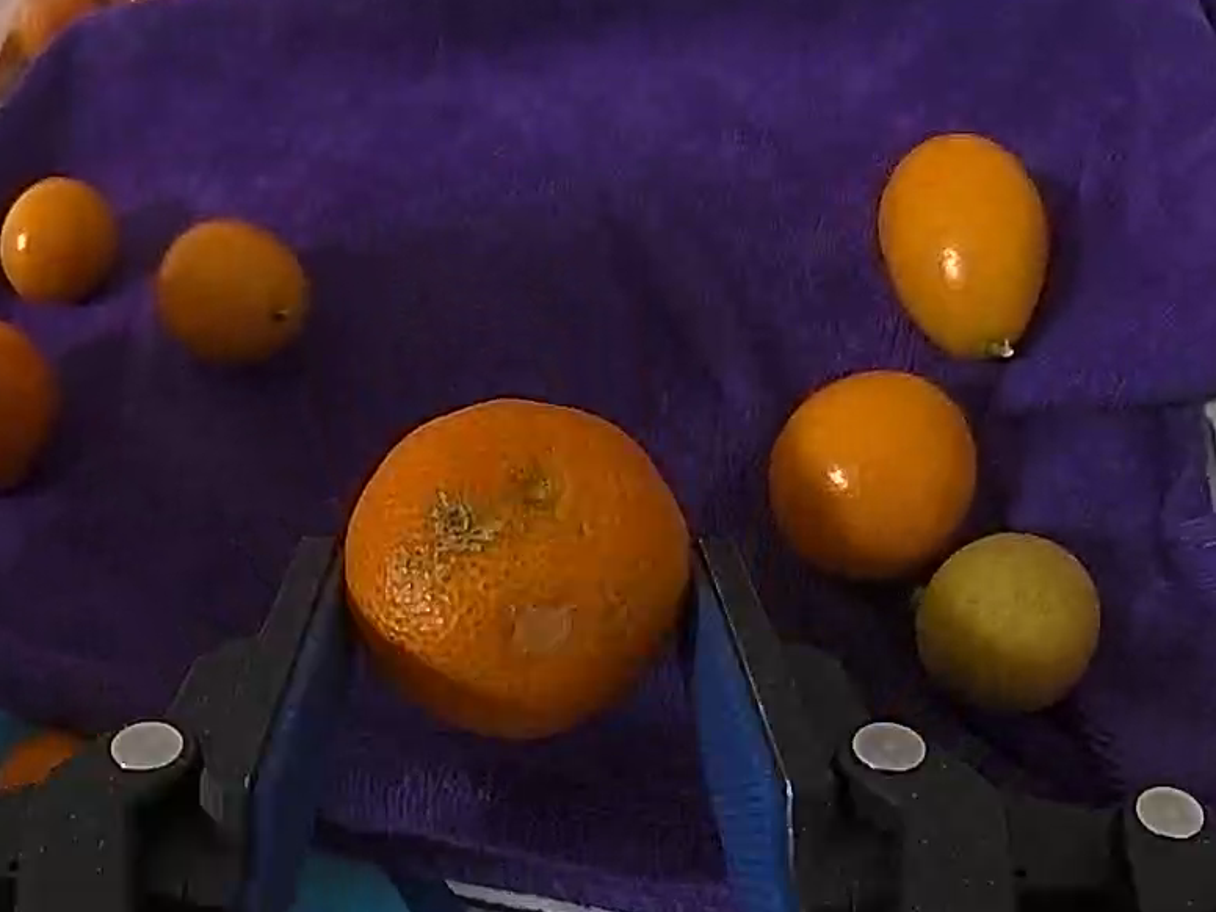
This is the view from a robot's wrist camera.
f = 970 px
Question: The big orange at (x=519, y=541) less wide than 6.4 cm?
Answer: yes

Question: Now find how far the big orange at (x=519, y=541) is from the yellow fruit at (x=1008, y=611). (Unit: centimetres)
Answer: 6.7 cm

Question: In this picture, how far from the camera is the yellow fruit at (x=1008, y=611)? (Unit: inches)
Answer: 4.4 in

